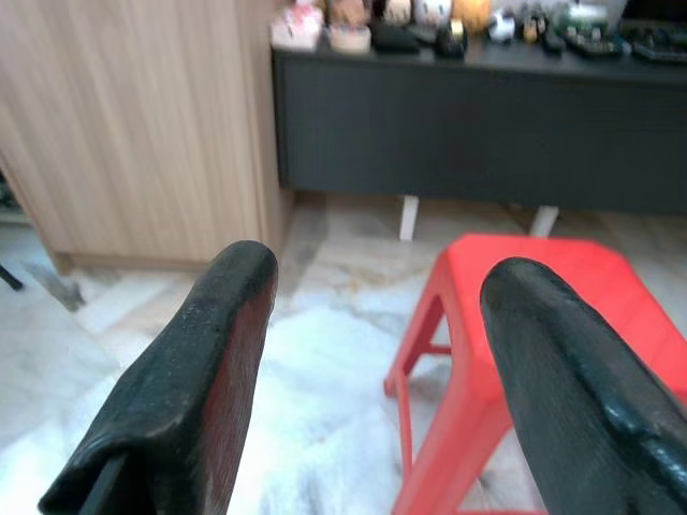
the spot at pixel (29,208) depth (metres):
1.067
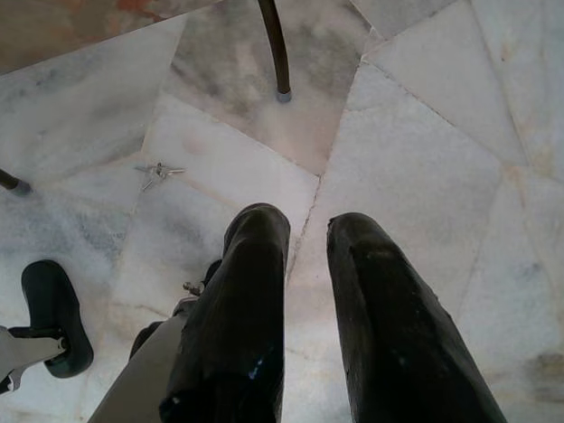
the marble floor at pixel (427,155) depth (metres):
0.687
